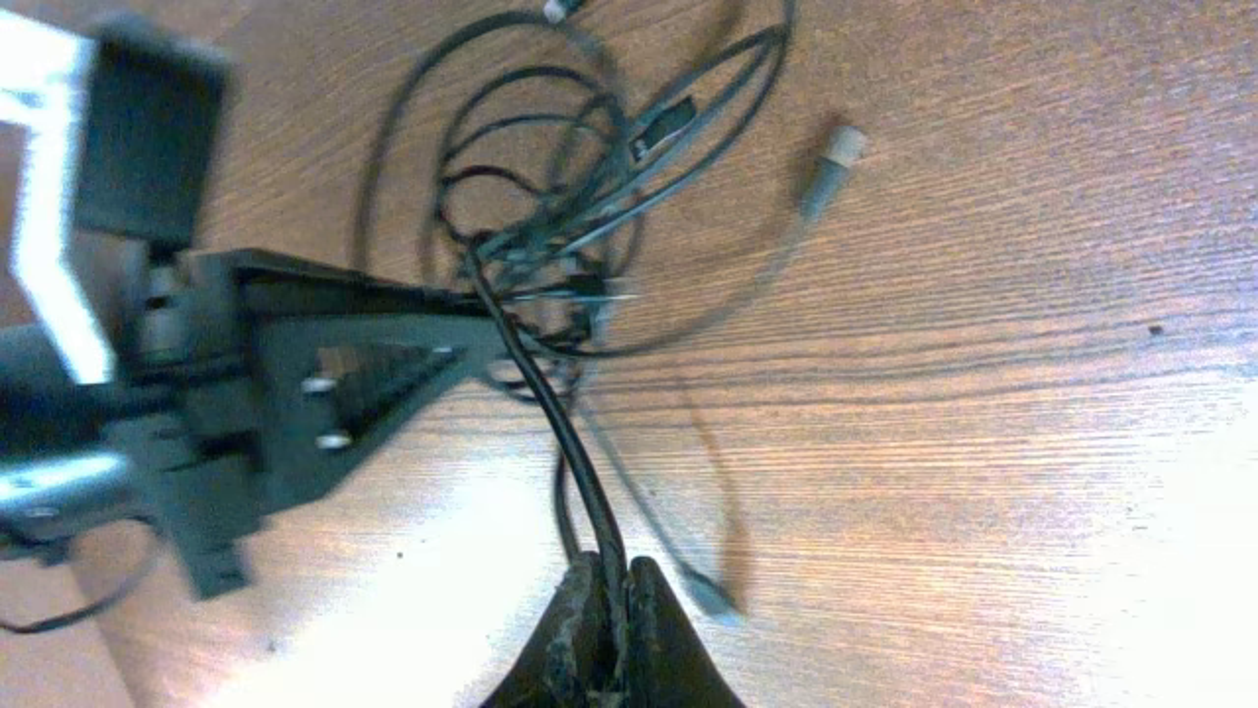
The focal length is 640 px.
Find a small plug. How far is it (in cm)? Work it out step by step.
Location: (850, 140)
Edge pixels: (807, 221), (854, 128)
Span in pixels = sqrt((854 - 807)**2 + (221 - 128)**2) = 104 px
Real span ~ 3.7 cm
Depth = focal length * real span / span in pixels = 640 * 3.7 / 104 = 22.8 cm
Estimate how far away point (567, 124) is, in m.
0.287
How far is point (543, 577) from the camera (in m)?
0.381
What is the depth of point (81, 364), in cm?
14.8
